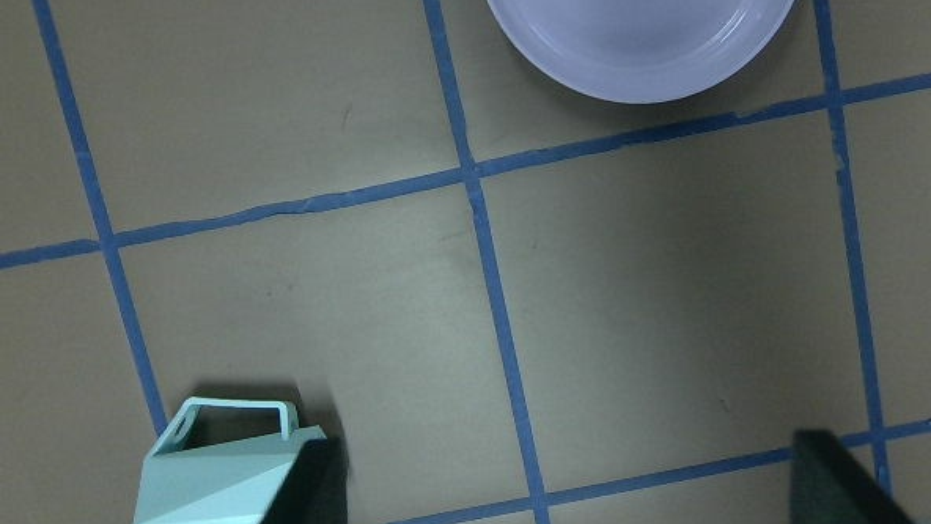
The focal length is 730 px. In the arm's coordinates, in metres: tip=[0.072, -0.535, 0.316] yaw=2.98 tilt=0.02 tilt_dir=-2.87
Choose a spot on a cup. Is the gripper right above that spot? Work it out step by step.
Cup: pixel (220, 488)
Where the gripper would land: (519, 225)
Error right in the image ≈ -0.184 m
Error up in the image ≈ -0.146 m
Image right, in the arm's axes = (cos(yaw), sin(yaw)) = (cos(2.98), sin(2.98)) = (-0.987, 0.161)
Image up, in the arm's axes = (-sin(yaw), cos(yaw)) = (-0.161, -0.987)
Move = error right × image right + error up × image up = -0.184 × (-0.987, 0.161) + (-0.146) × (-0.161, -0.987) = (0.205, 0.114) m
Target = tip + move = (0.072, -0.535) + (0.205, 0.114) = (0.277, -0.421) m
Length of the move = √(0.205² + 0.114²) = 0.235 m
Lined up (within 0.02 m)? 0.235 ≥ 0.02, so no
